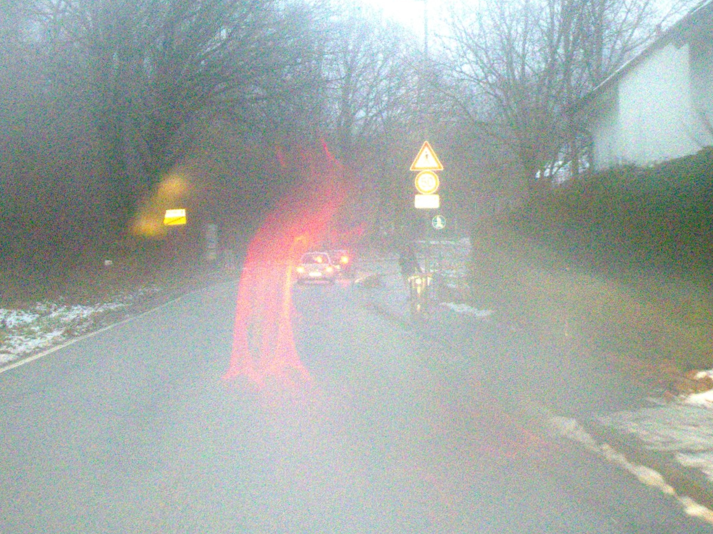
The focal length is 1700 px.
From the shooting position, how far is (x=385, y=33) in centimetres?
4280

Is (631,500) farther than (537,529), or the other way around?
(631,500)

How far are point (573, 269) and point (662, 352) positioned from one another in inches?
239

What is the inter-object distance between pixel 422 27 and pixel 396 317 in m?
7.29

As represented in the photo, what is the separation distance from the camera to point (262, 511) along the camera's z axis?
33.4 ft

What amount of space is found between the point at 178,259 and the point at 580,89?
24.9m

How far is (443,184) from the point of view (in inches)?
1694

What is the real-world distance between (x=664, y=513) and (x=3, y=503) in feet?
13.0

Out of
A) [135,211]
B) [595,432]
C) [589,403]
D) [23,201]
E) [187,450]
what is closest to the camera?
[187,450]

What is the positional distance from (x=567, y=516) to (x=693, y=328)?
7.08 meters

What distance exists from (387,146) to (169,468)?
3174 centimetres

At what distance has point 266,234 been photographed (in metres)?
67.8

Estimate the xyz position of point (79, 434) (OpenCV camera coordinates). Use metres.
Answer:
(-2.29, 1.38, 14.08)

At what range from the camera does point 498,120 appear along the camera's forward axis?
42.8m

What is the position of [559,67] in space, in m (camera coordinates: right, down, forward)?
(5.71, -5.59, 47.95)

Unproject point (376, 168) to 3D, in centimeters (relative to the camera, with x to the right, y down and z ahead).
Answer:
(50, -248, 4309)

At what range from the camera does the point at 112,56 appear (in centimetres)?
5234

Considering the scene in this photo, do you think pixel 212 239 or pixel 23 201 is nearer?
pixel 23 201

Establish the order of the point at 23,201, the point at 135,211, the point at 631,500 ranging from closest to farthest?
the point at 631,500 → the point at 23,201 → the point at 135,211

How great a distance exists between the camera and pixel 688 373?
1720 cm

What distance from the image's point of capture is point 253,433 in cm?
1432

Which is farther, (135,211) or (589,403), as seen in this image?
(135,211)

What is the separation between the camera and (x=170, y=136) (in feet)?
213
